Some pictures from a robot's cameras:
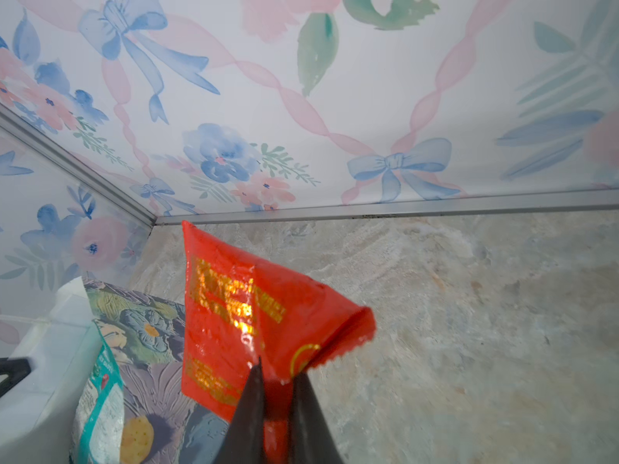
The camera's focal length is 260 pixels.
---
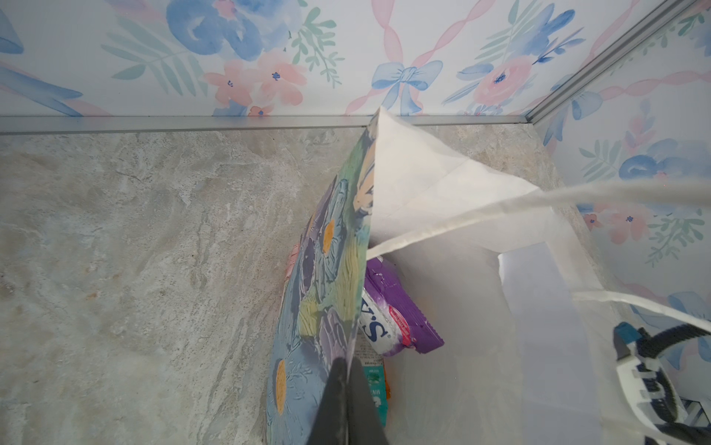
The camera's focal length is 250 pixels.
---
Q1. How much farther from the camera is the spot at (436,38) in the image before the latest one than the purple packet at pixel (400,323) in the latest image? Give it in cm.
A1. 8.4 cm

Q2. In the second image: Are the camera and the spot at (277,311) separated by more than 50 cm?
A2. no

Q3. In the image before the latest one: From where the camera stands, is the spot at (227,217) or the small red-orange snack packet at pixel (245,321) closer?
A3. the small red-orange snack packet at pixel (245,321)

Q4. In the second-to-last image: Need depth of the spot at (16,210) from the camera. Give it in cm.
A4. ~47.9 cm

